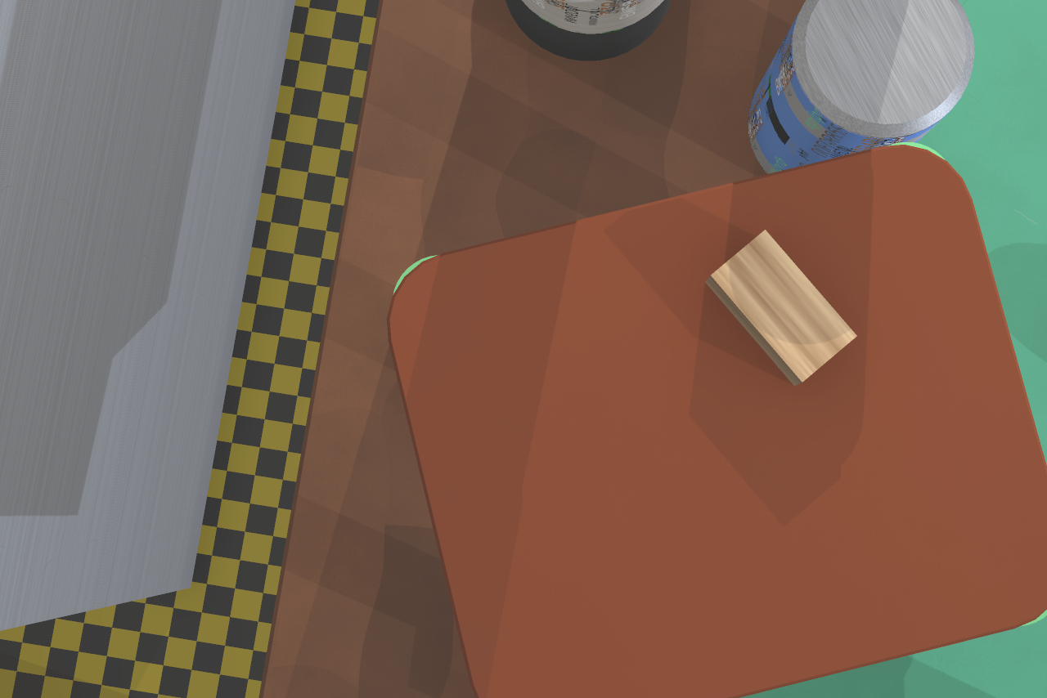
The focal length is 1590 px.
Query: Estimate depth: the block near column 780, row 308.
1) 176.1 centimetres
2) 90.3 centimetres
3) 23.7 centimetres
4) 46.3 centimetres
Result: 4
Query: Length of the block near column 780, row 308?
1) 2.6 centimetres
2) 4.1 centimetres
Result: 2
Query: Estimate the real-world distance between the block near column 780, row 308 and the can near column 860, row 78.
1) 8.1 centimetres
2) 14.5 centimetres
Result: 2
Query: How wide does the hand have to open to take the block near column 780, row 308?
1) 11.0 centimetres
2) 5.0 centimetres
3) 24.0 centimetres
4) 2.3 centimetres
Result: 4
